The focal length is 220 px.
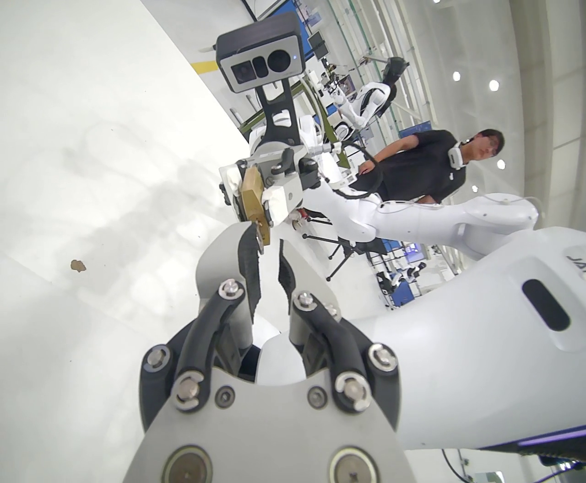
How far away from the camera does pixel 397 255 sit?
536.1 centimetres

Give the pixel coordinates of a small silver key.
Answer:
[260, 238]

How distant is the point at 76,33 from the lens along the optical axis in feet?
0.932

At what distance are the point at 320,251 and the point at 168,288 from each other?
272.3 centimetres

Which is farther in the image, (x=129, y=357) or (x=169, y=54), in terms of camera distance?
(x=169, y=54)

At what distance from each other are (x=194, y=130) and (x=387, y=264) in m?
5.756

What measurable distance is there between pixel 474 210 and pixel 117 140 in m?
0.638

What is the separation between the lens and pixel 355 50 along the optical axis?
463.9 cm

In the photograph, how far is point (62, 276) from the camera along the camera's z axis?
19.7 centimetres

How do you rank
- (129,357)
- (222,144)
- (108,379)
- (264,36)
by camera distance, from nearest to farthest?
(264,36) < (108,379) < (129,357) < (222,144)

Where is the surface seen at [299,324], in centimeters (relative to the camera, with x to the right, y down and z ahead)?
(0.9, 3.1, 8.5)

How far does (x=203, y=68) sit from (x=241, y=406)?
277.6 centimetres

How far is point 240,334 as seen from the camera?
8.4 centimetres

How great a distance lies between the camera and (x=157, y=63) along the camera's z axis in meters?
0.426

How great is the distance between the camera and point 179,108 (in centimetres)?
44.1

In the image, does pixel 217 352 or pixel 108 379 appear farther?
pixel 108 379

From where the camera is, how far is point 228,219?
1.486 ft

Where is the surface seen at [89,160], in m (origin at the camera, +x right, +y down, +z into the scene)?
(-0.230, -0.103, 0.256)
